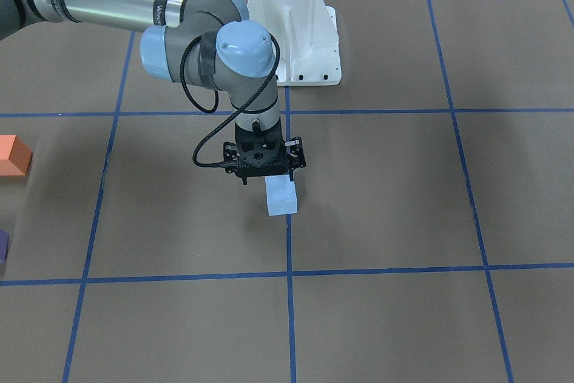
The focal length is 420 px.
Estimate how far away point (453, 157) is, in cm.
96.7
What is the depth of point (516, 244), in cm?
88.2
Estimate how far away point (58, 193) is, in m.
0.88
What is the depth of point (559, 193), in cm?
93.8
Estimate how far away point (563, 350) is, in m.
0.80
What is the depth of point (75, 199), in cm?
88.1
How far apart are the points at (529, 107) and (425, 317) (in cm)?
60.7
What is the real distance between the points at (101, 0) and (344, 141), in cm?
53.3
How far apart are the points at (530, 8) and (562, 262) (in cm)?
76.3
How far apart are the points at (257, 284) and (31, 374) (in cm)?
41.8
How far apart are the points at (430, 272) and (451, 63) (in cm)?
57.1
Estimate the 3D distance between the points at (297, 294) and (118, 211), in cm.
41.5
